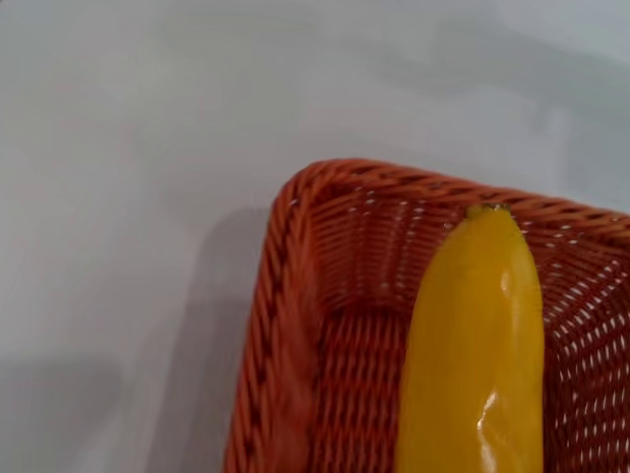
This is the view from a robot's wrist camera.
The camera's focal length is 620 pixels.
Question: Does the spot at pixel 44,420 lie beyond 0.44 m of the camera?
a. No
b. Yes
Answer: a. No

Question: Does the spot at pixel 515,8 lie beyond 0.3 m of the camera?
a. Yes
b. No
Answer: a. Yes

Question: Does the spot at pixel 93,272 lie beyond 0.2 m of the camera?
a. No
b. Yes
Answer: b. Yes

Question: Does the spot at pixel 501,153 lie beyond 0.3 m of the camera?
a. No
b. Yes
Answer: b. Yes

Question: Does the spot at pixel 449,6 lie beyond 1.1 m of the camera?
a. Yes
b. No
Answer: b. No

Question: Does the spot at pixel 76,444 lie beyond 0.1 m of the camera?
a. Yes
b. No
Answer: a. Yes

